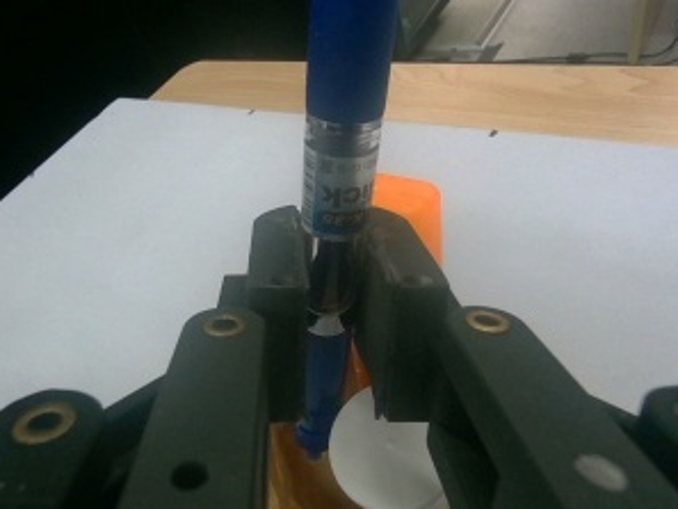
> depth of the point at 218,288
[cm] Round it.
It's about 28 cm away.
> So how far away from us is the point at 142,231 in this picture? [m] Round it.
It's roughly 0.34 m from the lens.
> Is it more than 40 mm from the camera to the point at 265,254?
yes
